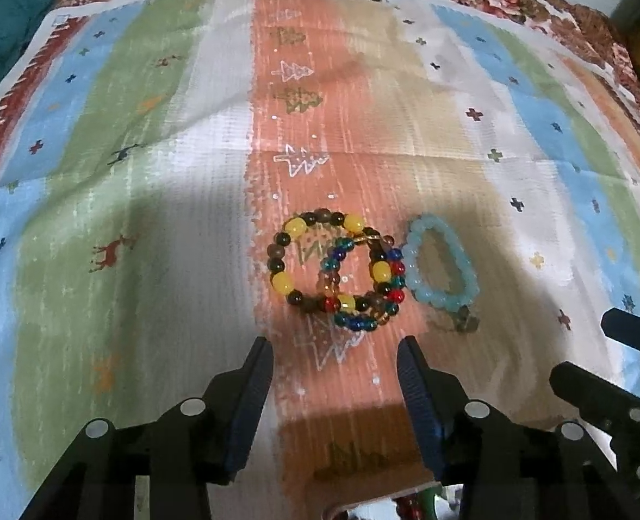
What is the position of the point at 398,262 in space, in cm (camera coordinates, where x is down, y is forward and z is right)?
(0.2, 22.0, 5.3)

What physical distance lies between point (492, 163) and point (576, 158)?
16.2 centimetres

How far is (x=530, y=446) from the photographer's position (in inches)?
2.42

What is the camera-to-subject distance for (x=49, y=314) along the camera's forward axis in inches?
6.70

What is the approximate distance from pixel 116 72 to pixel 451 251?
1.273ft

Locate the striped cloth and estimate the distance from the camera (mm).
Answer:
[111, 178], 208 mm

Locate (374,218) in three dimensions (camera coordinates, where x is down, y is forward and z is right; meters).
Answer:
(-0.030, 0.237, 0.039)

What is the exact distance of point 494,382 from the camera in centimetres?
19.3

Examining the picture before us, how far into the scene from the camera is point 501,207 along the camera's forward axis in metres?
0.26

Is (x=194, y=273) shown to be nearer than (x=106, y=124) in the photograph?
Yes

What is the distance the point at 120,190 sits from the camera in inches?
8.31

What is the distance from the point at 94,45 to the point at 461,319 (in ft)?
1.75

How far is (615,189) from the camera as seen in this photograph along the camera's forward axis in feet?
1.04

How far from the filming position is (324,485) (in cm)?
15.5

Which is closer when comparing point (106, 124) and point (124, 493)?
point (124, 493)

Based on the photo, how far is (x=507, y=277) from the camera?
23.0 cm

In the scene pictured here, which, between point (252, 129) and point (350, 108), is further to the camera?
point (350, 108)

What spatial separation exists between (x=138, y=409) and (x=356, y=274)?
0.16m
